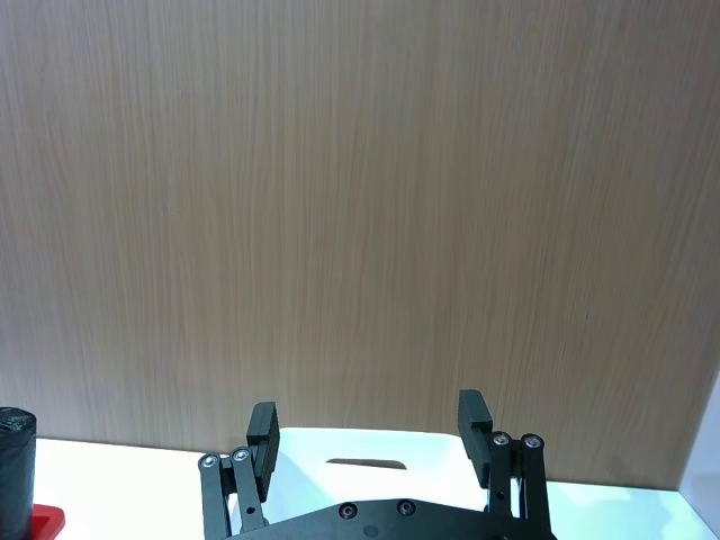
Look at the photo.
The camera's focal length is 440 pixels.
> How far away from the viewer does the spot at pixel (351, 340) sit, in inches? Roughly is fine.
18
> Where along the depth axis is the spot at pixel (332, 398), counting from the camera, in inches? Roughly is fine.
19
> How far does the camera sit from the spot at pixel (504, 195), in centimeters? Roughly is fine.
40
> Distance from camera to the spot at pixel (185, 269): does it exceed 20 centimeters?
yep
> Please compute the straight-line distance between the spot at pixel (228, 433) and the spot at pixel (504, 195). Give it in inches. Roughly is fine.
16
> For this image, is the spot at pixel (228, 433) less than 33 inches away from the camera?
yep
